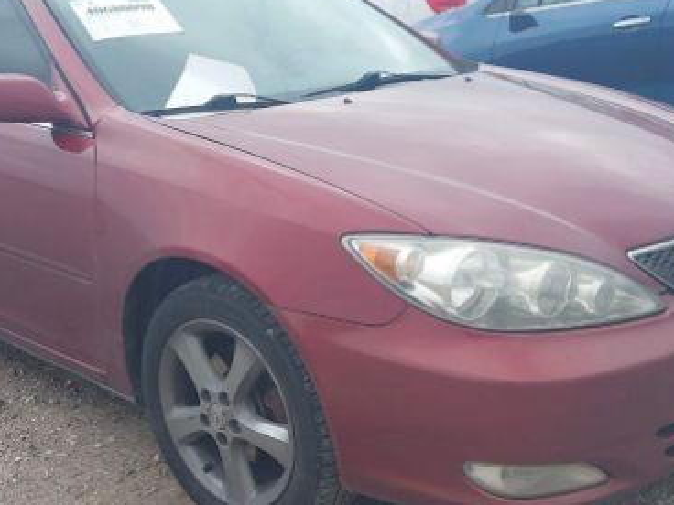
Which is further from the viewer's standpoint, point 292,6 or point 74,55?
point 292,6

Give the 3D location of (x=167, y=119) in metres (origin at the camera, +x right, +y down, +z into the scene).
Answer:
(-0.47, -0.37, 2.94)

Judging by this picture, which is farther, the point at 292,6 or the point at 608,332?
the point at 292,6

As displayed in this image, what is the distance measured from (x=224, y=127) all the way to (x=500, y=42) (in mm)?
3983

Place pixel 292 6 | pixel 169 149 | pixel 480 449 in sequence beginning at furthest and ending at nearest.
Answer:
pixel 292 6 > pixel 169 149 > pixel 480 449

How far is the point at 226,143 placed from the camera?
2757mm

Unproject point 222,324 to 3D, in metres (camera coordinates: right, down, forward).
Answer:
(-0.29, 0.18, 2.64)

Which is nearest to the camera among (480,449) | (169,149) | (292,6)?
(480,449)

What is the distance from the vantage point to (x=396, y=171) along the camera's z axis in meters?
2.57

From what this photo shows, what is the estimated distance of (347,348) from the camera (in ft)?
7.79

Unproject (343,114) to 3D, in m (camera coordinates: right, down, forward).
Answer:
(0.02, -0.39, 3.03)

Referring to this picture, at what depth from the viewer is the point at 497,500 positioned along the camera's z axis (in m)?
2.36

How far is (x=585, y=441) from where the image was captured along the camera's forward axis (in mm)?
2298

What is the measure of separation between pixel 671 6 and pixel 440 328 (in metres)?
4.13

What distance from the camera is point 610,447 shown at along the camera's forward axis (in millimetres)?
2338

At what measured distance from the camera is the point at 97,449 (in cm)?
337

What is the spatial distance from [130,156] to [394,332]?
0.98 metres

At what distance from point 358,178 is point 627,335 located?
711 millimetres

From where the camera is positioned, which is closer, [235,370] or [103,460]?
[235,370]

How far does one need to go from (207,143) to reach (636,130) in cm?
125

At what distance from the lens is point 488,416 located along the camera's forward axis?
2264mm

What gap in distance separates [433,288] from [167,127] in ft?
3.20

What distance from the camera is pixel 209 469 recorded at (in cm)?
292
